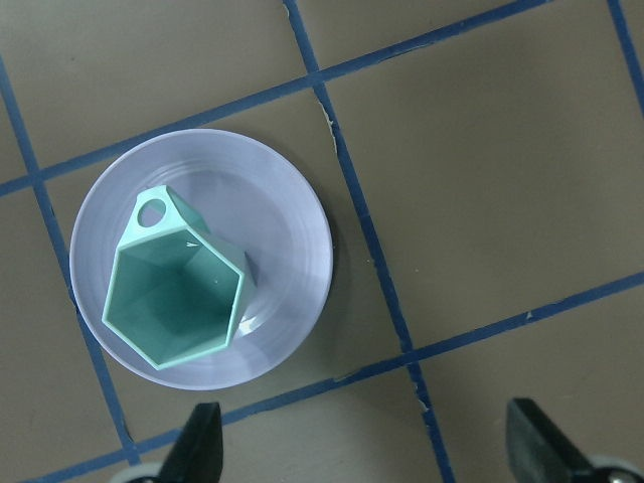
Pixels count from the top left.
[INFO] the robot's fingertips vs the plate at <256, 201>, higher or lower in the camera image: lower
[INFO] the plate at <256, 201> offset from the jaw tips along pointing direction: 9 in
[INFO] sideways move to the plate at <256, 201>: 3 in left
